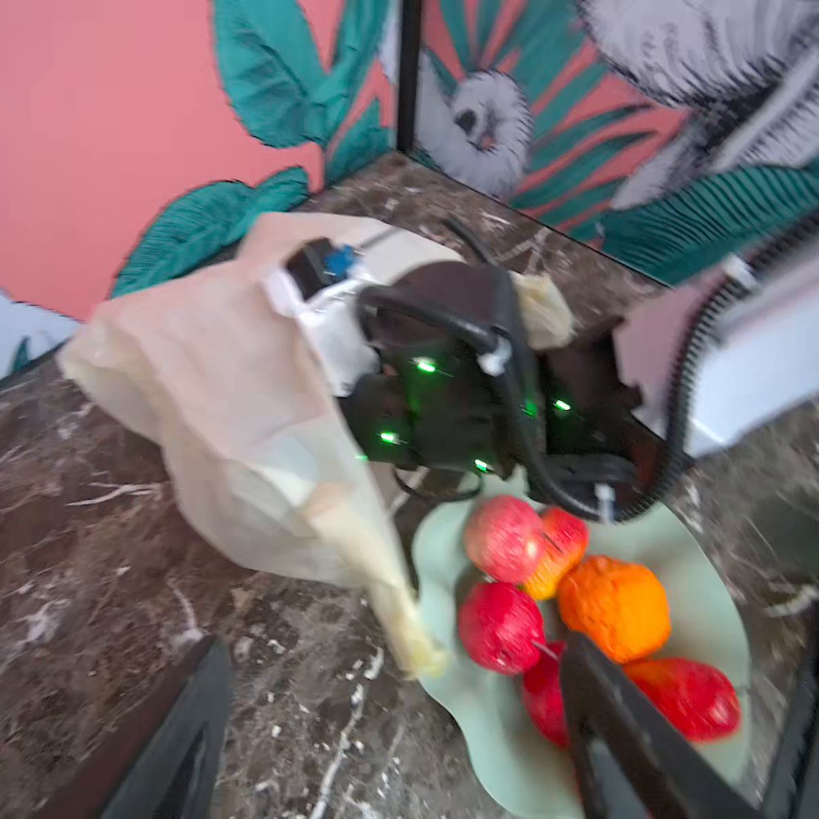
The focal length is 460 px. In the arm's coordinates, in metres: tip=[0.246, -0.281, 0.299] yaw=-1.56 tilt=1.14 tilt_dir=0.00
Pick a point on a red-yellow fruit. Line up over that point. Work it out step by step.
Red-yellow fruit: at (500, 538)
Spot straight below the gripper: (378, 745)
Offset right in the image: about 0.083 m
Offset up in the image: about 0.107 m
Image right, in the arm's axes = (cos(yaw), sin(yaw)) = (cos(-1.56), sin(-1.56)) = (0.011, -1.000)
Image up, in the arm's axes = (-sin(yaw), cos(yaw)) = (1.000, 0.011)
Move = offset right * image right + offset up * image up = 0.083 * (0.011, -1.000) + 0.107 * (1.000, 0.011) = (0.108, -0.082) m
New position = tip + move = (0.246, -0.281) + (0.108, -0.082) = (0.354, -0.363) m
Distance to move = sqrt(0.108^2 + (-0.082)^2) = 0.136 m
Lined up before moving (within 0.02 m)? 0.136 >= 0.02, so no
